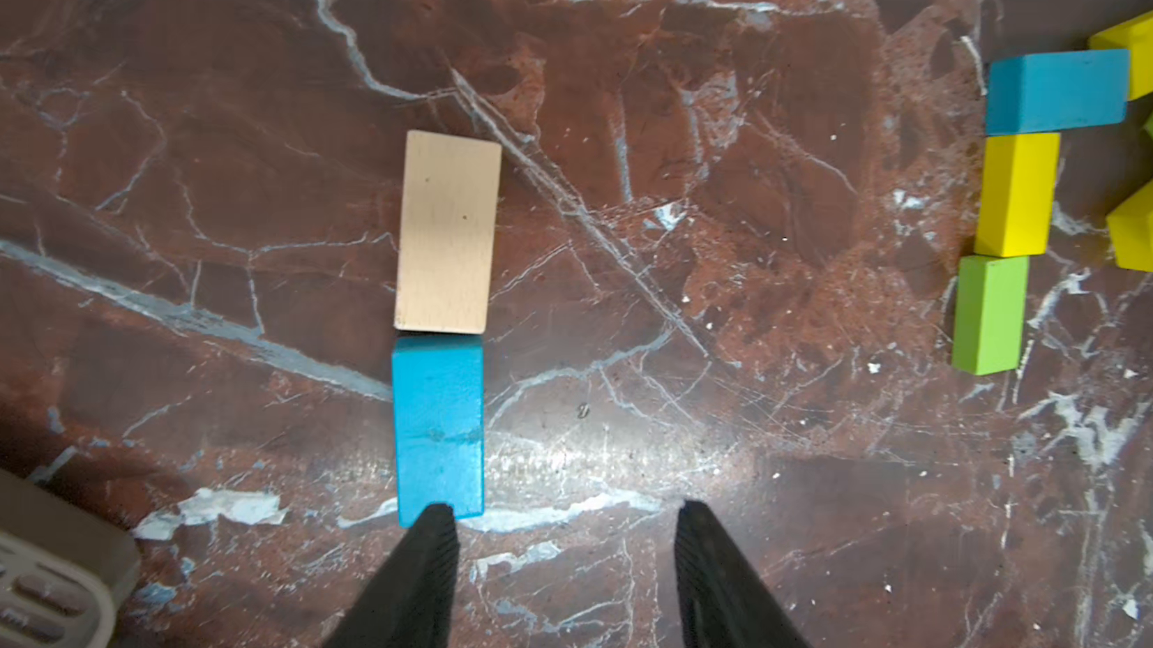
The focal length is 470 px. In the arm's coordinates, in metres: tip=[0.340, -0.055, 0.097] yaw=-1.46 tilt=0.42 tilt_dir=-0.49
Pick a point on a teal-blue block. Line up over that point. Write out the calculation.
Teal-blue block: at (436, 363)
Where the gripper would land: (511, 376)
Offset right in the image ≈ -0.026 m
Offset up in the image ≈ 0.011 m
Image right, in the arm's axes = (cos(yaw), sin(yaw)) = (cos(-1.46), sin(-1.46)) = (0.111, -0.994)
Image up, in the arm's axes = (-sin(yaw), cos(yaw)) = (0.994, 0.111)
Move = offset right × image right + offset up × image up = -0.026 × (0.111, -0.994) + 0.011 × (0.994, 0.111) = (0.008, 0.027) m
New position = tip + move = (0.340, -0.055) + (0.008, 0.027) = (0.348, -0.028) m
Length of the move = √(0.008² + 0.027²) = 0.028 m
Lined up to begin with (within 0.02 m)? 0.028 ≥ 0.02, so no
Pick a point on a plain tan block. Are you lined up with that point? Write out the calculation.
Plain tan block: at (450, 183)
Where the gripper would land: (511, 376)
Offset right in the image ≈ -0.020 m
Offset up in the image ≈ 0.067 m
Image right, in the arm's axes = (cos(yaw), sin(yaw)) = (cos(-1.46), sin(-1.46)) = (0.111, -0.994)
Image up, in the arm's axes = (-sin(yaw), cos(yaw)) = (0.994, 0.111)
Move = offset right × image right + offset up × image up = -0.020 × (0.111, -0.994) + 0.067 × (0.994, 0.111) = (0.064, 0.027) m
New position = tip + move = (0.340, -0.055) + (0.064, 0.027) = (0.404, -0.028) m
Length of the move = √(0.064² + 0.027²) = 0.069 m
Lined up (within 0.02 m)? 0.069 ≥ 0.02, so no
